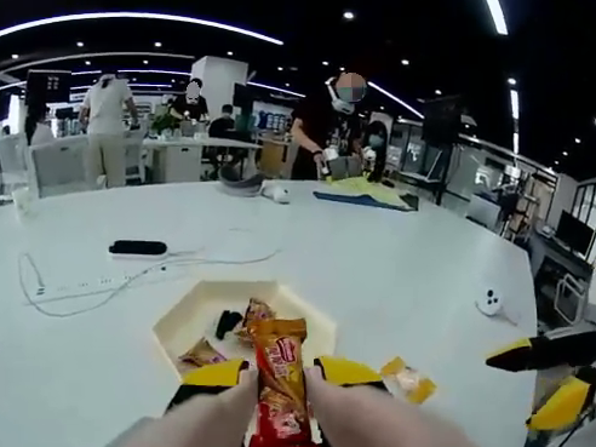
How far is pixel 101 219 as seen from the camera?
1.639 feet

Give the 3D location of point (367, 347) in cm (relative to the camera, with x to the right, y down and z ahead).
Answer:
(9.9, 16.6, 31.3)

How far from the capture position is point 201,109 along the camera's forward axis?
3575 mm

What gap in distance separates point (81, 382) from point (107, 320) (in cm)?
10.4

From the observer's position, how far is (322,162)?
1319mm

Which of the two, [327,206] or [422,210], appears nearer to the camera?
[327,206]

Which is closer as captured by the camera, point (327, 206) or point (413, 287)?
point (413, 287)

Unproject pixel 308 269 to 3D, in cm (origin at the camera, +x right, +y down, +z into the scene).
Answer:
(2.0, 8.8, 48.6)

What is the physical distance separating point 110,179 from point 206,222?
6.035ft

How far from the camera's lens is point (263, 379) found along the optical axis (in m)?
0.108

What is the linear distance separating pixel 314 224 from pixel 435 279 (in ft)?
1.183

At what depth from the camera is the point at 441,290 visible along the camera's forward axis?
497 millimetres

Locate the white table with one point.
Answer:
(23,339)

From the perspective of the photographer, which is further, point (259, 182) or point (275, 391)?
point (259, 182)

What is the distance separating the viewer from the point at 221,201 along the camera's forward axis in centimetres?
77.3

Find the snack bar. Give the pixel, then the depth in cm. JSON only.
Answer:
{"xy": [280, 382], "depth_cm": 10.5}

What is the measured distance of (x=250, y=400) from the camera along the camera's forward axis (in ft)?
0.268

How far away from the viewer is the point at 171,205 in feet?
2.206

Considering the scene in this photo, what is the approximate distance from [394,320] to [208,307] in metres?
0.289
